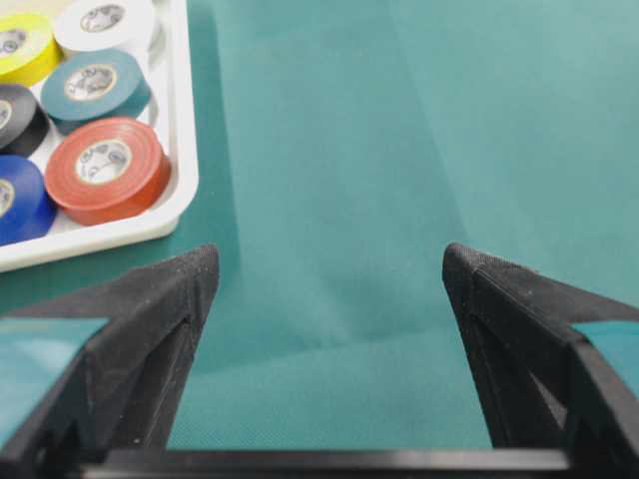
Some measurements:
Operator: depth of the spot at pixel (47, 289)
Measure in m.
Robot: Its depth is about 0.366m.
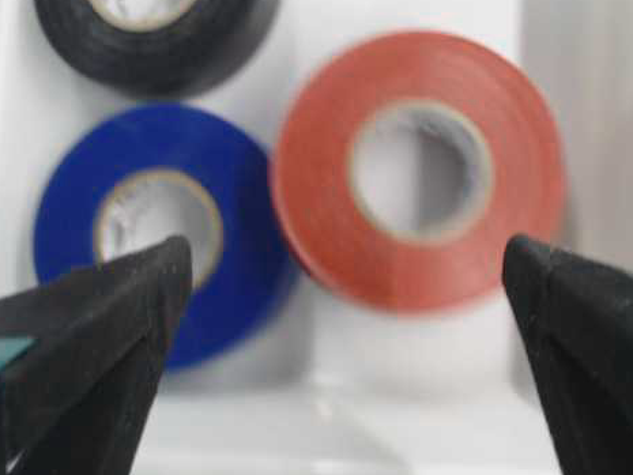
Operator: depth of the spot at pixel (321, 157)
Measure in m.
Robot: Its depth is about 0.215m.
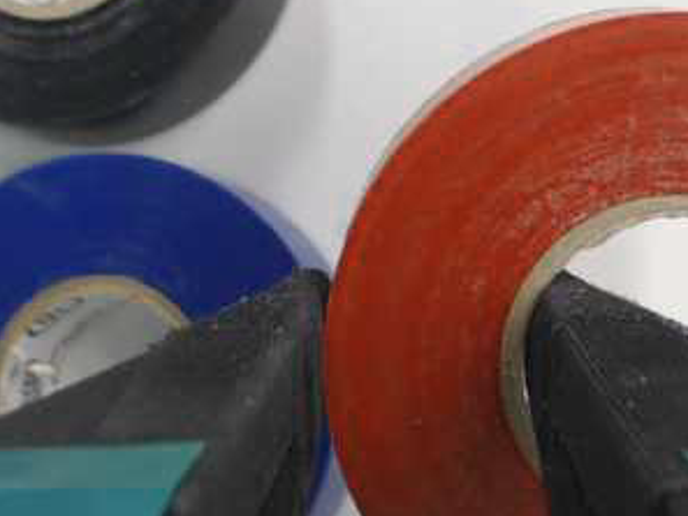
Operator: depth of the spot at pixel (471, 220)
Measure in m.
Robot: Its depth is about 0.134m.
